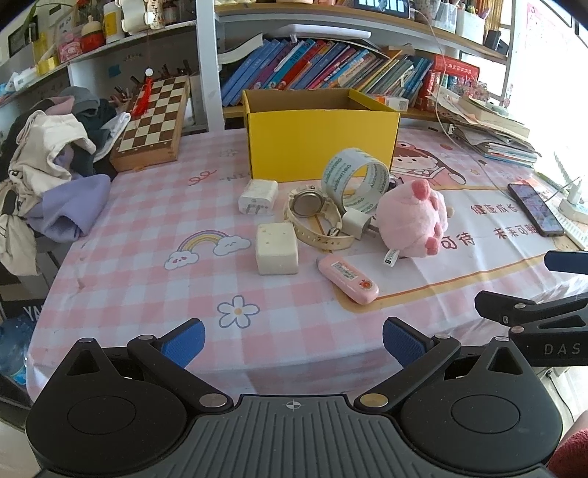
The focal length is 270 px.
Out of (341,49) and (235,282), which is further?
(341,49)

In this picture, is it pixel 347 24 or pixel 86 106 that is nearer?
pixel 86 106

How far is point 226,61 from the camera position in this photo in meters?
0.539

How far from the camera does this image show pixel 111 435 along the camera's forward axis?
40mm

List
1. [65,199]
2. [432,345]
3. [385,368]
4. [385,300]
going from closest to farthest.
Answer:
1. [432,345]
2. [385,368]
3. [385,300]
4. [65,199]

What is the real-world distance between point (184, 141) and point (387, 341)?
0.638 metres

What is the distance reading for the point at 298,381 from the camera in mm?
226

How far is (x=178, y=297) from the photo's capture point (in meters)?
0.263

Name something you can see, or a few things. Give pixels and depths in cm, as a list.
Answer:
- small white plug [356,222]: 31.7 cm
- white plug adapter [257,197]: 34.6 cm
- cream block-shaped charger [277,248]: 27.5 cm
- checked tablecloth [146,264]: 29.6 cm
- cream wristwatch [312,213]: 35.4 cm
- pink flat stick-shaped gadget [347,279]: 26.0 cm

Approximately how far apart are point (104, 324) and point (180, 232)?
6.17 inches

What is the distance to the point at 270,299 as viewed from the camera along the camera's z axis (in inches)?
10.42

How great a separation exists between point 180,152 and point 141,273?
0.354 metres

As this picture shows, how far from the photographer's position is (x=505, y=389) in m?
0.051

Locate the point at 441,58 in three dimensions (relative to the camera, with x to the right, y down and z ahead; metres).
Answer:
(0.487, -0.648, 0.637)

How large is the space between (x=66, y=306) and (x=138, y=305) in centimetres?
11.4

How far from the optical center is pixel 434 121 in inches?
28.12

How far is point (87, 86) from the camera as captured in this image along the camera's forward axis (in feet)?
1.756

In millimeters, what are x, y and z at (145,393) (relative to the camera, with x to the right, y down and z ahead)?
(-39, 36, 57)
